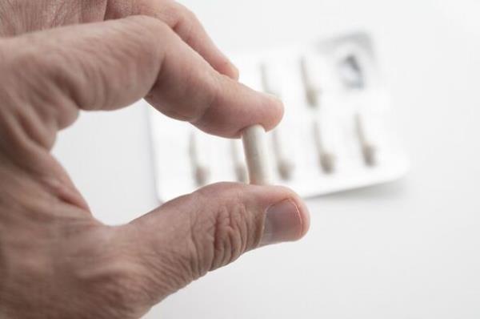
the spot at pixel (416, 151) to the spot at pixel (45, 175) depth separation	4.2 inches
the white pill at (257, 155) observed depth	7.2 inches
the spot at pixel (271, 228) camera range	7.0 inches
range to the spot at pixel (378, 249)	9.3 inches
